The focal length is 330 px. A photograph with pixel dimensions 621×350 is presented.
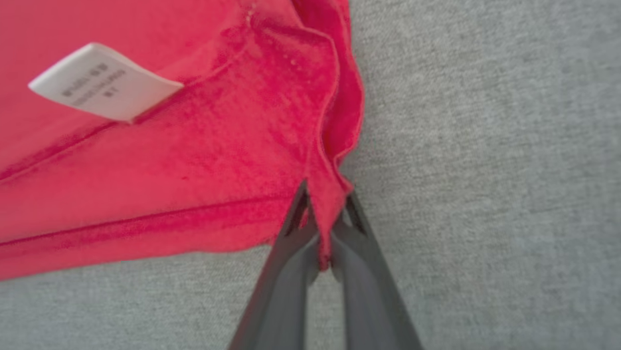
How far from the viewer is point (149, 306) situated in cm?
13.1

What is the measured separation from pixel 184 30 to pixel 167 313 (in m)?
0.109

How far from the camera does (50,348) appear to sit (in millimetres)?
151

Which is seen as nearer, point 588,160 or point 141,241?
point 588,160

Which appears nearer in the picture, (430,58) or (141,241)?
(430,58)

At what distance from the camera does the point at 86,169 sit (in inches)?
5.24

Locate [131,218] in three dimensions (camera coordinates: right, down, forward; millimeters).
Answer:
(-70, 17, 128)

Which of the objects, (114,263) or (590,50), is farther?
(114,263)

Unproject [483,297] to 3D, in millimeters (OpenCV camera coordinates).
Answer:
(49, 35, 93)

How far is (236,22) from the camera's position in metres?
0.109

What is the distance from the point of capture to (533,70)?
0.087 meters

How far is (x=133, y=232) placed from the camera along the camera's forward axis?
129 mm

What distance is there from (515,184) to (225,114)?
0.093 metres

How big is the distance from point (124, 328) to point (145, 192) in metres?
0.058

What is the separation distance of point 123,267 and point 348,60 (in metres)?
0.118

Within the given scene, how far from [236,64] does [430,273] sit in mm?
91

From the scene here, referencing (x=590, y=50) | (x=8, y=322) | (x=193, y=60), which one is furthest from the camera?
(x=8, y=322)

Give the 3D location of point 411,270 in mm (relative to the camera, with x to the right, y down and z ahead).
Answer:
(30, 28, 98)

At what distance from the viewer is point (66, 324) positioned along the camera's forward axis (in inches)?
5.71

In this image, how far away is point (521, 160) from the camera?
0.088 meters

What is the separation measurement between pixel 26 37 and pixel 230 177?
0.127 m

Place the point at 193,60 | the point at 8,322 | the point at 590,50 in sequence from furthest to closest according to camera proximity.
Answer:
1. the point at 8,322
2. the point at 193,60
3. the point at 590,50

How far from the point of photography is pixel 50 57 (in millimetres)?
141
